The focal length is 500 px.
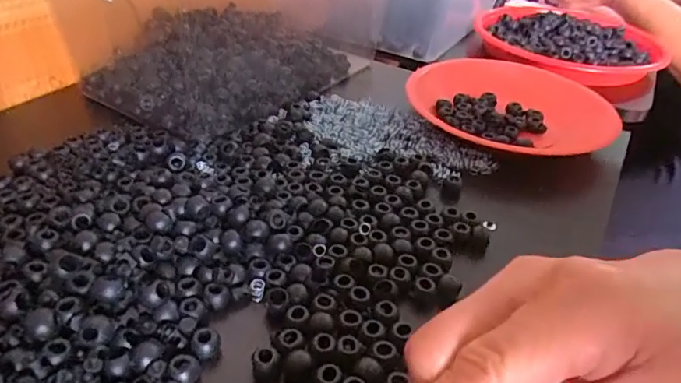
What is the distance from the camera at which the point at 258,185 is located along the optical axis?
37.3cm

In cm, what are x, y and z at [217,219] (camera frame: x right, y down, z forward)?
(-8.0, 1.8, 32.5)

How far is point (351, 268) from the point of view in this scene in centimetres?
30.5

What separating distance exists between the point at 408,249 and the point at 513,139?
0.20 meters

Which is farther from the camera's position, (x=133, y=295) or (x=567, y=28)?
(x=567, y=28)

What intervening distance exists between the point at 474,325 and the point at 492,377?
0.02m

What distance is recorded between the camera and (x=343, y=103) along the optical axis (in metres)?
0.49

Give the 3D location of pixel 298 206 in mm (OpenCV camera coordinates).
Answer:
(-29, 11, 349)

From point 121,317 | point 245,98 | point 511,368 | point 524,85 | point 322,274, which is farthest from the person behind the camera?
point 524,85

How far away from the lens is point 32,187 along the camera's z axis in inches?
13.87

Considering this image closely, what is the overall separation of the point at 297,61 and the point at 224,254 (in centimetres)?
28.4

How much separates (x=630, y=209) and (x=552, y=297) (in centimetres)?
75.5

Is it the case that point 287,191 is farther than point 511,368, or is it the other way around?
point 287,191

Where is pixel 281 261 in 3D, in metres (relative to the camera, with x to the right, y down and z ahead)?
(-0.036, 0.043, 0.308)

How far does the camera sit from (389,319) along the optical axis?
10.93 inches

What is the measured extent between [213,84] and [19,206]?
0.641ft

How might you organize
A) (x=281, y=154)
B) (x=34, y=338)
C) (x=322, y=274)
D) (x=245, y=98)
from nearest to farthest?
(x=34, y=338), (x=322, y=274), (x=281, y=154), (x=245, y=98)

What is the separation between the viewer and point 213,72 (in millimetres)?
474

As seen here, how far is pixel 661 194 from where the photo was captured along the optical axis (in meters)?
0.78

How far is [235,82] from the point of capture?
1.563 ft

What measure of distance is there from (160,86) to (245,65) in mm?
89

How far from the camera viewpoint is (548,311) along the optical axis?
0.15 metres
